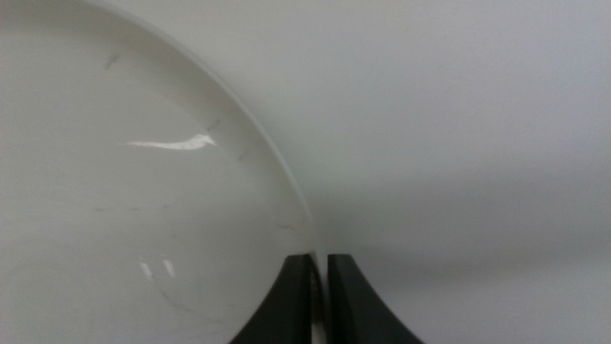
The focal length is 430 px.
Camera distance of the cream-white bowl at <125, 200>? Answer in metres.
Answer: 0.131 metres
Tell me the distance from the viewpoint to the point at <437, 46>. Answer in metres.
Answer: 0.128 metres
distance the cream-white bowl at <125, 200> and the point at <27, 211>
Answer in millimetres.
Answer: 31 millimetres
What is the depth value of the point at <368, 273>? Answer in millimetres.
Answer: 137 millimetres
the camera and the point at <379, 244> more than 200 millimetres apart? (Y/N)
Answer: N
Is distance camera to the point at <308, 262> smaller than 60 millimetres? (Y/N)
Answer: N
